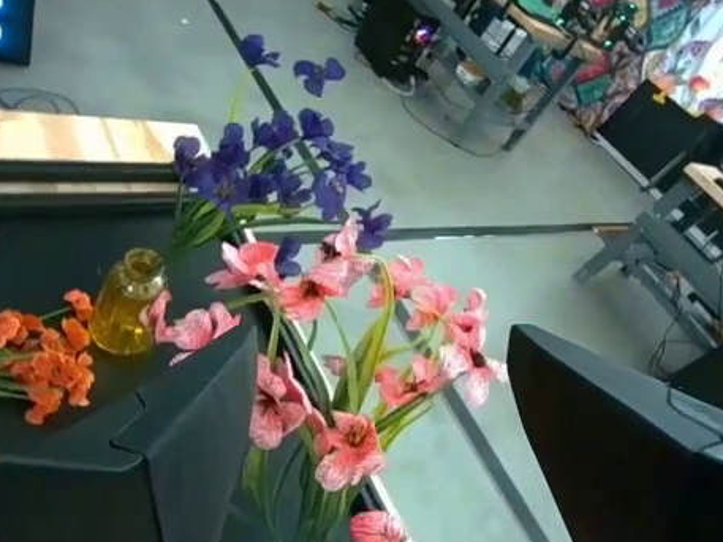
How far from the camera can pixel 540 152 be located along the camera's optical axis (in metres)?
3.977

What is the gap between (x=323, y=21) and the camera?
3631mm

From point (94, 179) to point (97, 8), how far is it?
234.7 cm

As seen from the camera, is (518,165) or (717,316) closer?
(717,316)

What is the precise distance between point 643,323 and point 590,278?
383 millimetres

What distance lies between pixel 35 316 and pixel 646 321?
3238mm

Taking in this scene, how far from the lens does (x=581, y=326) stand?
2.658 meters

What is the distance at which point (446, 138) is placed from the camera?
330.8 centimetres

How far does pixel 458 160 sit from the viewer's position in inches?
126.02

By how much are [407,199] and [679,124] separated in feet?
10.373

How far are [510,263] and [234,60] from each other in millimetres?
1826

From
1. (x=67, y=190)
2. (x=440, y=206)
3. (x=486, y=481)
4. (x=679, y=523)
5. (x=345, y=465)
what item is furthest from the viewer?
(x=440, y=206)

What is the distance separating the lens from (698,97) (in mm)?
4255

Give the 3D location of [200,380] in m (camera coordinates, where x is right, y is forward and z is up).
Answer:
(-0.024, 0.077, -0.016)

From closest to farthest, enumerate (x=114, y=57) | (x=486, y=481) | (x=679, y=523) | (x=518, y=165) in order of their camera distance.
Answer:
(x=679, y=523) → (x=486, y=481) → (x=114, y=57) → (x=518, y=165)

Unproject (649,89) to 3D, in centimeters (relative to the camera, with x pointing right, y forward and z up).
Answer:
(250.0, 447.0, 158.2)

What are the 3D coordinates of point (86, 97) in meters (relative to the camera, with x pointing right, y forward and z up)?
(-1.102, 2.007, 0.696)

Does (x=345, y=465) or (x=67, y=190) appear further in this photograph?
(x=67, y=190)

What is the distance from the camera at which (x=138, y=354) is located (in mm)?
515

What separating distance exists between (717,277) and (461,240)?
1.272m

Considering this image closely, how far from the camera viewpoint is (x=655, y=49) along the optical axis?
4355mm

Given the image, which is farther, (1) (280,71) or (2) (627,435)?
(1) (280,71)

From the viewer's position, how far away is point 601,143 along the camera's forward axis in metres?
4.845
